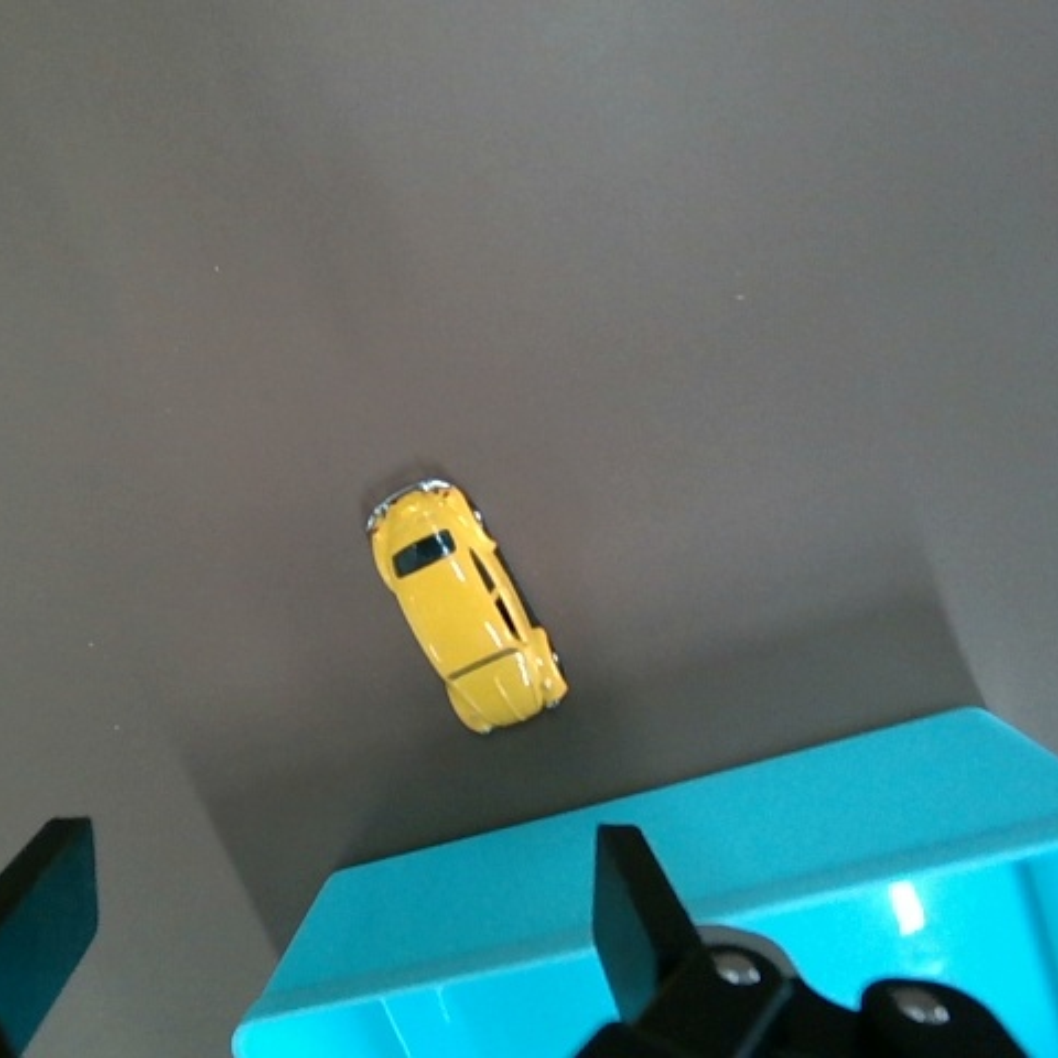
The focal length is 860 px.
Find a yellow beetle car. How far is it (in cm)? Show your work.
Location: (439, 563)
Edge pixels: (402, 492), (526, 718)
Size in pixels = sqrt((526 - 402)**2 + (718 - 492)**2) = 258 px
True size ~ 10.6 cm
Depth = focal length * true size / size in pixels = 860 * 10.6 / 258 = 35.3 cm
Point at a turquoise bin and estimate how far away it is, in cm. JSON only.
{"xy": [935, 849], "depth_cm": 26.6}
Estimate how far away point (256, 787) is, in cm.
40.1
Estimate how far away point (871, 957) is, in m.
0.38
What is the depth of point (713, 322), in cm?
32.1
